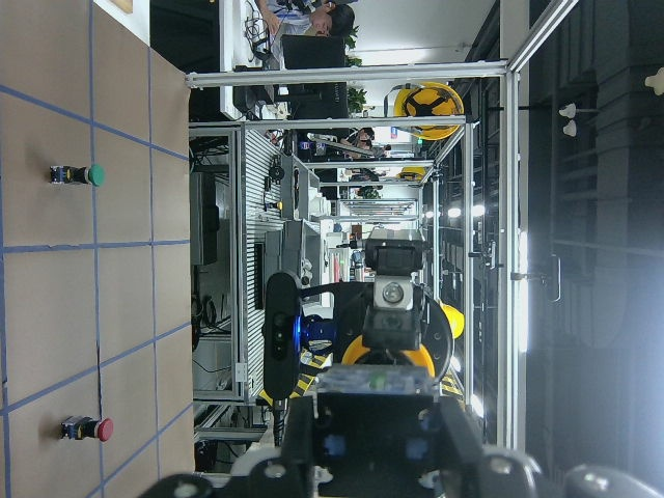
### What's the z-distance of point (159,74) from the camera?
123.3 cm

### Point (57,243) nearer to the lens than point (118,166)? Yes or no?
yes

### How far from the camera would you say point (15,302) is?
74.0 cm

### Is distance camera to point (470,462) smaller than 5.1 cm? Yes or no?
no

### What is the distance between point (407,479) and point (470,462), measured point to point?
1.5 cm

